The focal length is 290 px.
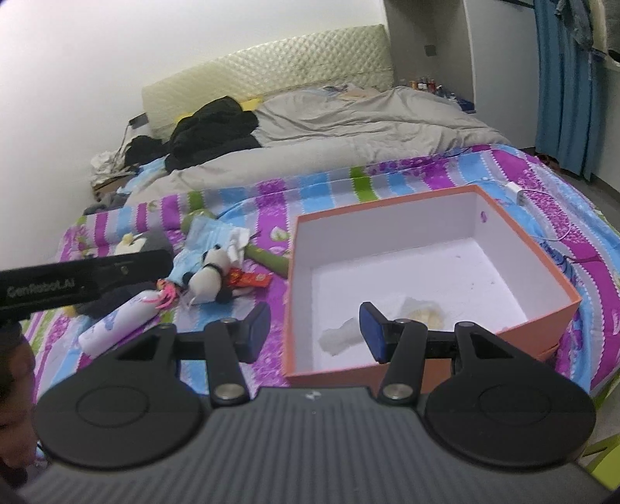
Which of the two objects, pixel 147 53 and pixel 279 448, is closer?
pixel 279 448

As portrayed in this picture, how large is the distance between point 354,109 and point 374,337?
1.134 metres

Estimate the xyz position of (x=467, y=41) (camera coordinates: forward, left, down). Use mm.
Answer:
(1348, -996, -1288)

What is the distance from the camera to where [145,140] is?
1699mm

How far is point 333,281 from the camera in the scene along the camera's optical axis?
514 millimetres

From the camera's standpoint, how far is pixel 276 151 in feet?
2.774

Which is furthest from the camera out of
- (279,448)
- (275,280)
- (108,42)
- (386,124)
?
(108,42)

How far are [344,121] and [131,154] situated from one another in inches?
60.54

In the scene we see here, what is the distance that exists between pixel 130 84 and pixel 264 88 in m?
1.076

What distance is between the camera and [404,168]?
766 mm

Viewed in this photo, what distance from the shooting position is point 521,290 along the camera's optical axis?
0.351 metres

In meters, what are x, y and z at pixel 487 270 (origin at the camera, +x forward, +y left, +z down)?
(0.440, -0.304, 0.056)

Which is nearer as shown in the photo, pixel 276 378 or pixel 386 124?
pixel 276 378

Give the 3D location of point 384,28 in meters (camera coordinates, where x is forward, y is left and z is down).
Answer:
(1.619, -0.498, -1.514)

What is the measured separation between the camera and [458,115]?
3.259 ft

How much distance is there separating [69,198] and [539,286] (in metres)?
2.150

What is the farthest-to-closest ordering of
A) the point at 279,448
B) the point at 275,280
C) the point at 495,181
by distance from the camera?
the point at 495,181
the point at 275,280
the point at 279,448

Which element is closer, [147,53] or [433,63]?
[147,53]

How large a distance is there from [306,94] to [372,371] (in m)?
1.208

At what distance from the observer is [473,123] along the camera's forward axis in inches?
36.27

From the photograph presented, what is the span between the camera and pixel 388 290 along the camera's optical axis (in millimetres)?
465

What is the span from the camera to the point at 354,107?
1.080 meters

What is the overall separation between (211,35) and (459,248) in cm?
206.5
